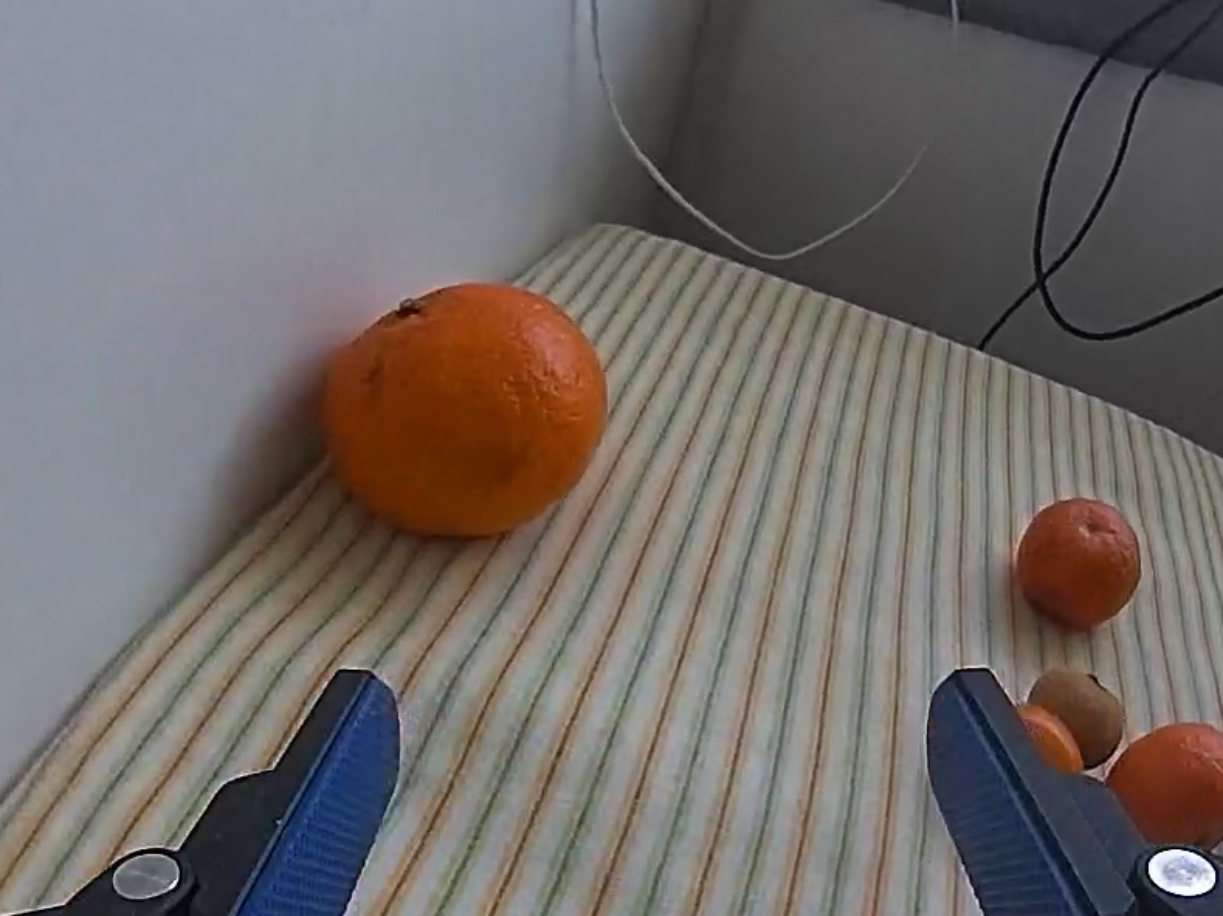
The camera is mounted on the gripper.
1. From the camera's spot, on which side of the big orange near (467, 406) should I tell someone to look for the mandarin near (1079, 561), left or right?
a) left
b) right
b
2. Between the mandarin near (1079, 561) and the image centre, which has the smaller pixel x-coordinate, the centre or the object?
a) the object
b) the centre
b
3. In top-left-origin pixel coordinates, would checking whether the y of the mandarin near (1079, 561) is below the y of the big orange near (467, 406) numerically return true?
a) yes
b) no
b
